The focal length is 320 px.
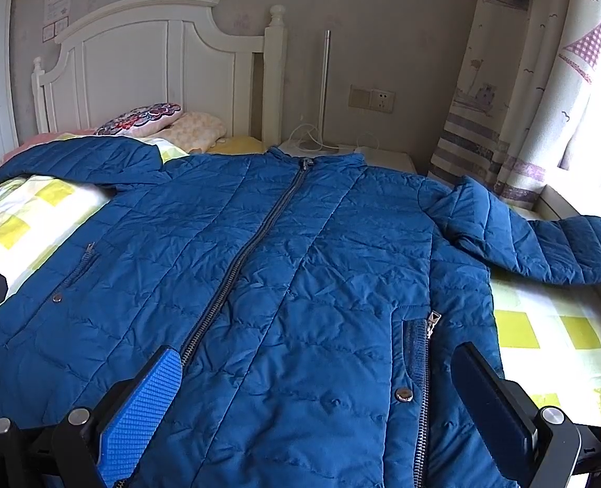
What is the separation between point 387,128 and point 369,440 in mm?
1229

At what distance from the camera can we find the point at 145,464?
146 millimetres

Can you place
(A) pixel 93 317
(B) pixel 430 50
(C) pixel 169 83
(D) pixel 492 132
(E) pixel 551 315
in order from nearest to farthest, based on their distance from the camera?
(A) pixel 93 317, (E) pixel 551 315, (D) pixel 492 132, (B) pixel 430 50, (C) pixel 169 83

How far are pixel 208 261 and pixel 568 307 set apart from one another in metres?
0.456

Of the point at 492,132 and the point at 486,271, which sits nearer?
the point at 486,271

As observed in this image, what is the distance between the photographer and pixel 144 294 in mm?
280

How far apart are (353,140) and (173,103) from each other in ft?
2.462

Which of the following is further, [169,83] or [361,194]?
[169,83]

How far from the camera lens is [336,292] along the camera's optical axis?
29.8 centimetres

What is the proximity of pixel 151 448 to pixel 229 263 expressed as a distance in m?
0.205

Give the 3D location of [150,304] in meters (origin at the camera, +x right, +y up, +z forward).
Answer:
(-0.138, -0.054, 0.270)

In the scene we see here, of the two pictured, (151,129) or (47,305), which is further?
(151,129)

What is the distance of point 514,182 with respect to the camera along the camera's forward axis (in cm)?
53.3

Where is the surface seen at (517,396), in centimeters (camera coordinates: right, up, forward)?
(6.1, -4.2, 6.8)

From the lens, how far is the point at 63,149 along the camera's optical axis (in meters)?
0.516

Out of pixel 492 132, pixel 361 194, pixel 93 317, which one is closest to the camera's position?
pixel 93 317

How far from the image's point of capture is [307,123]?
125.3 cm

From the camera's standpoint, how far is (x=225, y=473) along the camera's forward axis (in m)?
0.148

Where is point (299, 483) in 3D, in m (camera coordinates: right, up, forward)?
(-0.002, -0.134, 0.145)

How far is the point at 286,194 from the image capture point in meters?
0.481

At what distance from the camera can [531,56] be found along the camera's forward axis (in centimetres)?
52.1

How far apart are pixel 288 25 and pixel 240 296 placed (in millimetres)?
1181

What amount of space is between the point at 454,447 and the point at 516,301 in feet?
0.752
